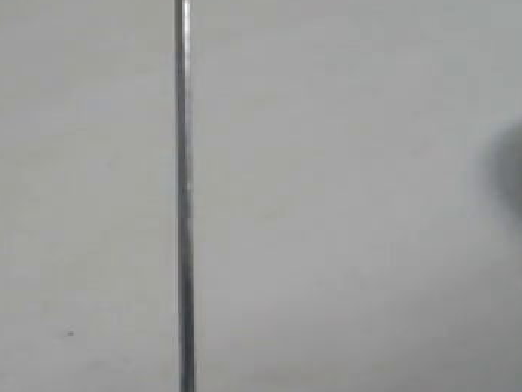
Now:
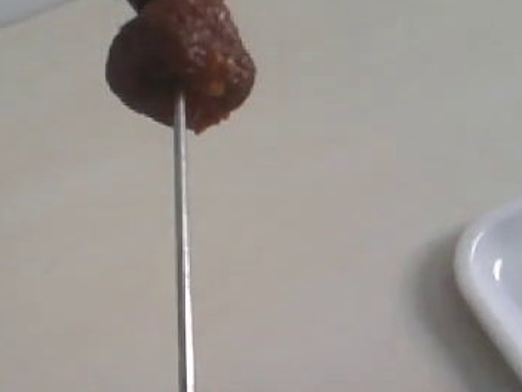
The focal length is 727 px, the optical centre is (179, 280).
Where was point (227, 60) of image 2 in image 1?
out of view
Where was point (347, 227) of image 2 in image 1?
[417, 117]
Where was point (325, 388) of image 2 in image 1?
[402, 265]
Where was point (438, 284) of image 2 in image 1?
[516, 166]
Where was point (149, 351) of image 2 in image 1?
[215, 236]
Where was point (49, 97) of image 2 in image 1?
[105, 9]
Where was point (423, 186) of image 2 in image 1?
[495, 77]
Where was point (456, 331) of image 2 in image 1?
out of view
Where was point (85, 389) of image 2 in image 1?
[151, 273]
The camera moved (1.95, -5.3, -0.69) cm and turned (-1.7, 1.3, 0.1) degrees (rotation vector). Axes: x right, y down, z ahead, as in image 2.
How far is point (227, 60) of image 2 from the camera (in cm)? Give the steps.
Same point in image 1: out of view, so can't triangulate
Estimated depth ≈ 12.0 cm
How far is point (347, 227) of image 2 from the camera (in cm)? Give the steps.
Same point in image 1: (417, 117)
Lens distortion: small
Without the rotation = (417, 117) rotated by (1.7, -1.3, -0.1) degrees = (400, 95)
Disparity in y = 95 - 227 = -132 px
Pixels from centre = 95 - 280 = -185 px
Depth = (focal length × move down - pixels from centre × move ahead) / disparity = (727 × (-5.3) - (-185) × (-0.69)) / (-132) = (-3853.1 - 127.65) / (-132) = -3980.75 / (-132) = 30.2 cm
